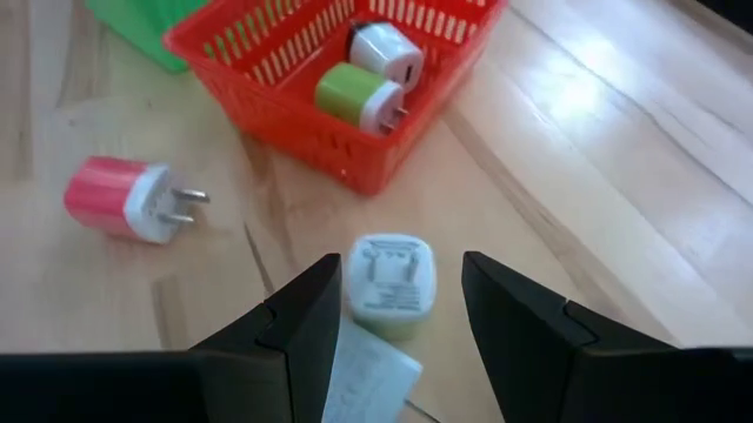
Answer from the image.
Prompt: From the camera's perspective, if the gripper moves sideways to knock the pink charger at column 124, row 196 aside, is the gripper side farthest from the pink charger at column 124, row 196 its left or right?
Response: right

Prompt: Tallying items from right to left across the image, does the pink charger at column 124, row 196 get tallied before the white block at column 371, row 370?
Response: no

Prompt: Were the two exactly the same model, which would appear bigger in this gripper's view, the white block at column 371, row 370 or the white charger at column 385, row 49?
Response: the white block

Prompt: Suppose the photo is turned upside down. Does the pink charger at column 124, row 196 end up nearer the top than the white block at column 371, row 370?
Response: no

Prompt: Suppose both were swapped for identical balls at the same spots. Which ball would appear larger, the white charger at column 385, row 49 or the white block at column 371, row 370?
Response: the white block

